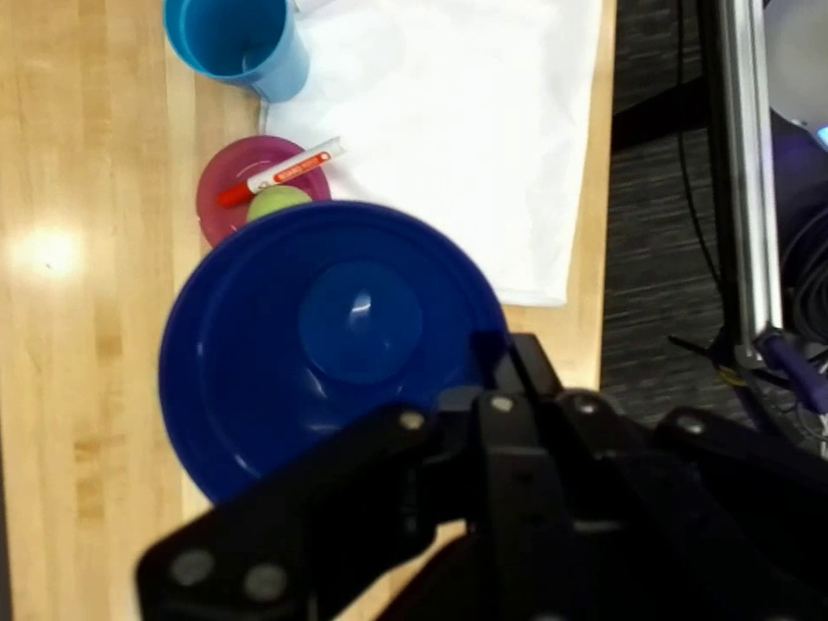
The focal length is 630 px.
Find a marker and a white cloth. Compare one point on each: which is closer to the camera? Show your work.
Marker: pixel (283, 172), depth ≈ 53.8 cm
White cloth: pixel (448, 155), depth ≈ 59.6 cm
Depths: 53.8 < 59.6
Closer to the camera: marker
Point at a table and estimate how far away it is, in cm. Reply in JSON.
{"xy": [68, 414], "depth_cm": 63.1}
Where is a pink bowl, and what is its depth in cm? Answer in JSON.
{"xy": [220, 172], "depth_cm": 55.6}
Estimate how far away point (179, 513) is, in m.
0.643
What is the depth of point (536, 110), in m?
0.590
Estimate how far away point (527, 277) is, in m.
0.608
